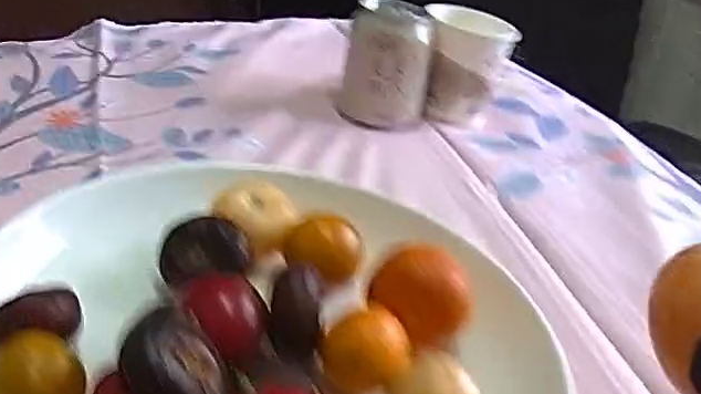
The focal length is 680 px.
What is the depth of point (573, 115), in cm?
55.3
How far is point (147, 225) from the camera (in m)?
0.336
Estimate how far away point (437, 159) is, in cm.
47.6
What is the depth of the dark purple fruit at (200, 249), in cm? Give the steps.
Real span ≈ 4.1 cm
Endpoints: (158, 258), (248, 240)
Span in the image = √((248 − 158)² + (258 − 240)²) = 92 px
Depth = focal length × real span ÷ span in the image = 680 × 4.1 ÷ 92 = 30.3 cm
